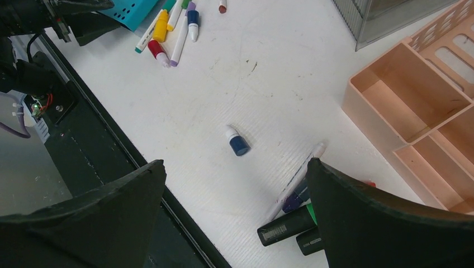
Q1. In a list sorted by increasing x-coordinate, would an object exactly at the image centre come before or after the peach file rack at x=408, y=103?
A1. before

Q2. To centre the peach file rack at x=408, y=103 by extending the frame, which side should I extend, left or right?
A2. right

